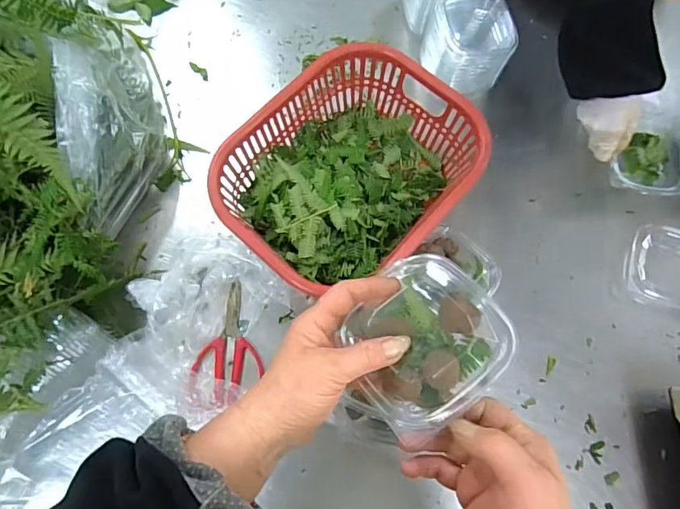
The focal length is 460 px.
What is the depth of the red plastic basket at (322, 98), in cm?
66.6
